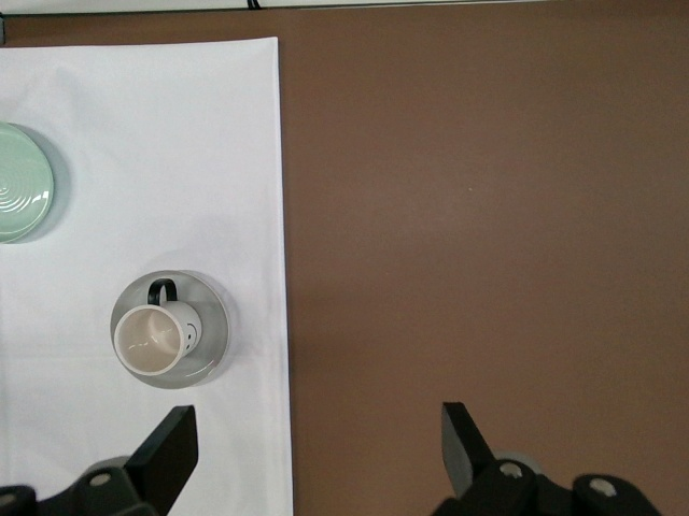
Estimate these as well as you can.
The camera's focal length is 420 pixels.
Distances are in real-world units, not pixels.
- Could you work out the distance between the spot at (227, 489) and the spot at (652, 42)?
- 37.0 in
- Quick one: depth of the spot at (631, 410)?
- Roughly 24.7 in from the viewpoint.
- Between the spot at (447, 258) and the spot at (94, 19), what's the distance?
- Straight line: 25.8 in.
